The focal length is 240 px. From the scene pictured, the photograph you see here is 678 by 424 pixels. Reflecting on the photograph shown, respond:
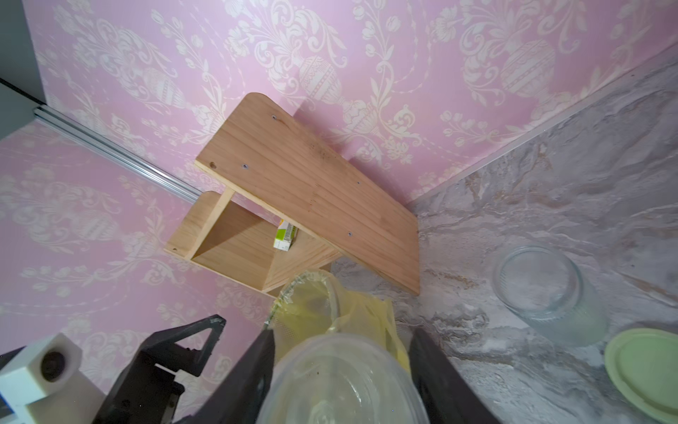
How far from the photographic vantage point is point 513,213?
1.441 ft

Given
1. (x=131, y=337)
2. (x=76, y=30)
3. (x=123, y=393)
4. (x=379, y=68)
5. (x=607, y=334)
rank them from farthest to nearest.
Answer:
(x=131, y=337) > (x=76, y=30) > (x=379, y=68) > (x=607, y=334) > (x=123, y=393)

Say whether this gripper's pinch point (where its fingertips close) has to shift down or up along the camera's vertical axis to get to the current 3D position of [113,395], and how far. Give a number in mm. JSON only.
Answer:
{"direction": "down", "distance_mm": 97}

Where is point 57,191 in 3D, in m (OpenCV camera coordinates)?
(-0.751, -0.041, 0.632)

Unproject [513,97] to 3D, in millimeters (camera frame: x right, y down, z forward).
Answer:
(346, -204, 470)

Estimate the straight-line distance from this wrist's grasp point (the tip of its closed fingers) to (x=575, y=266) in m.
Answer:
0.273

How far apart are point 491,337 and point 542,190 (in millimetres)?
252

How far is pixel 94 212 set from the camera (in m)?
0.663

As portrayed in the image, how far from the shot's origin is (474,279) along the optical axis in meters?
0.439

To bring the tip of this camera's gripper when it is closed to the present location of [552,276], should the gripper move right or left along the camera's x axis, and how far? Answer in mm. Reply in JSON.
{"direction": "right", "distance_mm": 222}

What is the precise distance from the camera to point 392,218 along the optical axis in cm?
56.2

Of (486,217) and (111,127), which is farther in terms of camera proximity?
(111,127)

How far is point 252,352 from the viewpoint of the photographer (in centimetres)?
8.2

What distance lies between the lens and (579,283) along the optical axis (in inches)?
8.98

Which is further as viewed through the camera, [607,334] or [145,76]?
[145,76]

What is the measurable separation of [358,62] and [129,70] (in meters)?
0.538

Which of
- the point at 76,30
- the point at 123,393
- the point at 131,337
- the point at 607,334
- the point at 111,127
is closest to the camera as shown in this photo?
the point at 123,393

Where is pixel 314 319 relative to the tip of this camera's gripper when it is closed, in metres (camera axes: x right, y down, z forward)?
(-0.045, 0.133, 0.325)

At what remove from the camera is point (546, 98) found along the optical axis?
0.465m

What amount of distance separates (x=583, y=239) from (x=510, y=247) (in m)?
0.094

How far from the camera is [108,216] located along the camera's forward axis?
67.9 centimetres

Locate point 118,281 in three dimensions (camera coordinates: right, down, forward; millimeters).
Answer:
(-594, 185, 637)

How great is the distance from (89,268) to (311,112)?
68.2 centimetres

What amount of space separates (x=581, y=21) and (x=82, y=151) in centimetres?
119.3

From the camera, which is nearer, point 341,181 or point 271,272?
point 341,181

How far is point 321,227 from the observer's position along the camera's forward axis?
41.6 centimetres

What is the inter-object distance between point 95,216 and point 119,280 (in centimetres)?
18.2
